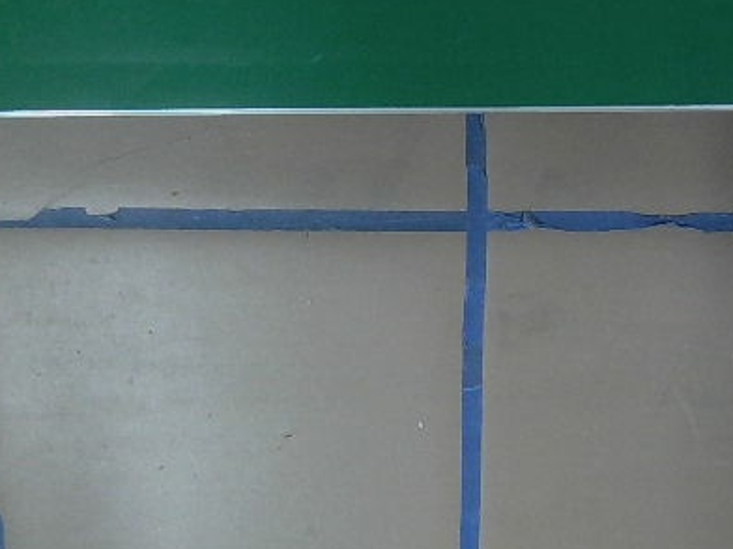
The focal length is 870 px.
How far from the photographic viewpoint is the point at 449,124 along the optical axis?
1.378 ft

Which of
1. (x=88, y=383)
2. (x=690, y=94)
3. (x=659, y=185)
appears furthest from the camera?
(x=88, y=383)

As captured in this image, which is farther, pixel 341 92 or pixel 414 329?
pixel 414 329

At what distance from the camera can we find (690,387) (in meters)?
0.426

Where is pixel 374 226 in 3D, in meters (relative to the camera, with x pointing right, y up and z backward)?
(0.004, 0.023, -0.428)

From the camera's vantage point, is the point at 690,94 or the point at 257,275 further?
the point at 257,275

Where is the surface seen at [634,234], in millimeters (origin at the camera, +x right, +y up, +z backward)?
(131, 20, -419)

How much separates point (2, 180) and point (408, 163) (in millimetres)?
196

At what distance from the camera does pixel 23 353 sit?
44.6cm

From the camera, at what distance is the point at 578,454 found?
43.3cm

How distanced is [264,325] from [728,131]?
0.803 ft

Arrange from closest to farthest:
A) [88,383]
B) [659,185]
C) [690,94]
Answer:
[690,94] < [659,185] < [88,383]

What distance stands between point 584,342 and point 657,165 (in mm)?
93

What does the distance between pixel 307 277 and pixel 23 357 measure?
0.485 feet

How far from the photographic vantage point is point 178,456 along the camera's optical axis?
44.7cm

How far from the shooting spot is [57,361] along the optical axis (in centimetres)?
44.6

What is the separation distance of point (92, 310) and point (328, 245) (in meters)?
0.121

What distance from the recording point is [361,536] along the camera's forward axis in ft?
1.462

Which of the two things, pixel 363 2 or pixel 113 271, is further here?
pixel 113 271

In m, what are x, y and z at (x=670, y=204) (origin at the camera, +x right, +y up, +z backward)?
(0.148, 0.034, -0.417)

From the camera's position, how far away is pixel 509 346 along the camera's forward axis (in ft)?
1.410

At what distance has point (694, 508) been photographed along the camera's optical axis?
432mm

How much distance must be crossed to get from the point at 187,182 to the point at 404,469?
0.179 meters
